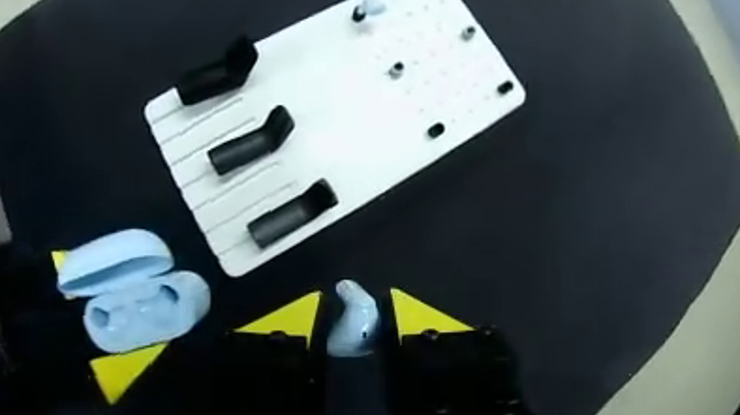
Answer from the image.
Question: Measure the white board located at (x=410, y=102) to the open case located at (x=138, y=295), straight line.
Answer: 25.5 cm

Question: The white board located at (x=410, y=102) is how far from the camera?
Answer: 32.5 cm

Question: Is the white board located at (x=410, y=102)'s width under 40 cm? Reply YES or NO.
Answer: YES

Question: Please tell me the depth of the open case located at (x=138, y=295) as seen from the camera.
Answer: 11.8 cm

